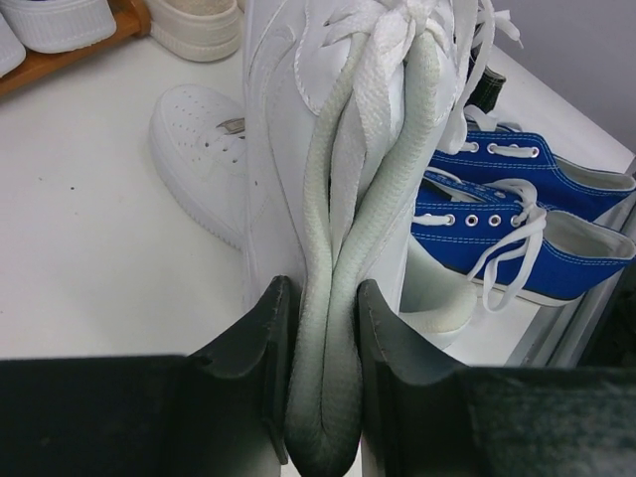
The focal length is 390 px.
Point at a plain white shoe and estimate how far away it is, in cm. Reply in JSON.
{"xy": [197, 144], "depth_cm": 26.8}
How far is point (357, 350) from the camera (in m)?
0.11
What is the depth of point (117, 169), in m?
0.31
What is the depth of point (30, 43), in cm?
29.8
